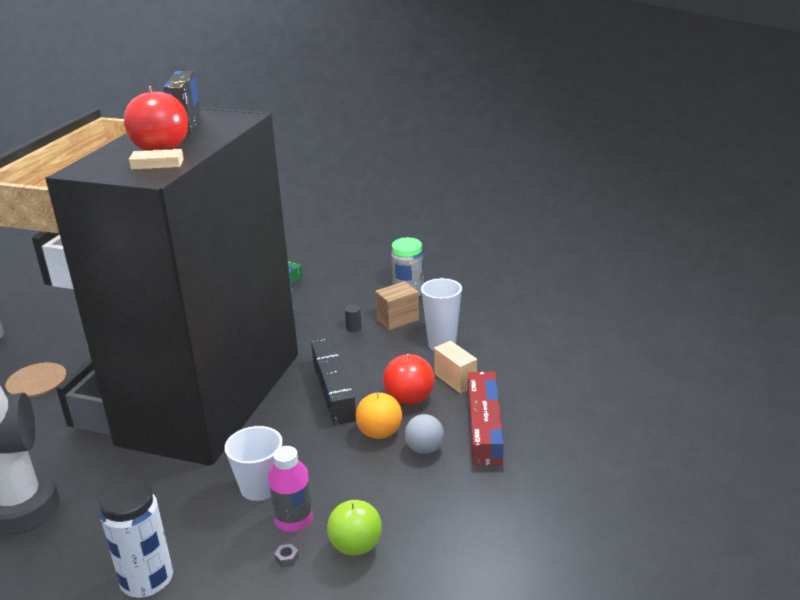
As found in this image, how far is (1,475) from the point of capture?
44.00 inches

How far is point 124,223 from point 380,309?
0.591 metres

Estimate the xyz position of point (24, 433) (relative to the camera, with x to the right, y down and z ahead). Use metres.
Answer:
(-0.484, 0.172, 1.103)

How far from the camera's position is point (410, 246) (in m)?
1.615

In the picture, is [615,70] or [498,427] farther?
[615,70]

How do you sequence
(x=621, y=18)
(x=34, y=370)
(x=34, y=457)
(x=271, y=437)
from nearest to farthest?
(x=271, y=437), (x=34, y=457), (x=34, y=370), (x=621, y=18)

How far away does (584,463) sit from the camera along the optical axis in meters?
1.230

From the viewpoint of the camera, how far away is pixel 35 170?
4.077 feet

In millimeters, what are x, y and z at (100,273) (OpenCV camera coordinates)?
(-398, -35, 1136)

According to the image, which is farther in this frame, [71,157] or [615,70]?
[615,70]

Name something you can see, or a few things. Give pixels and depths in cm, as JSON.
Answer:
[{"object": "cylinder", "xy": [353, 318], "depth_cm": 154.7}, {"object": "jar", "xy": [408, 263], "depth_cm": 161.3}]

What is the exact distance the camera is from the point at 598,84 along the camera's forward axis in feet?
9.455

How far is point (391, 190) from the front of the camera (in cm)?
214.0

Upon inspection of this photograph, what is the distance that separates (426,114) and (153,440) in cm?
166.4

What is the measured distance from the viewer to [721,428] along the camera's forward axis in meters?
1.288

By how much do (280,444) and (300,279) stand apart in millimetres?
627

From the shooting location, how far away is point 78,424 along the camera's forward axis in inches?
52.16

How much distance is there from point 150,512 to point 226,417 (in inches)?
11.32
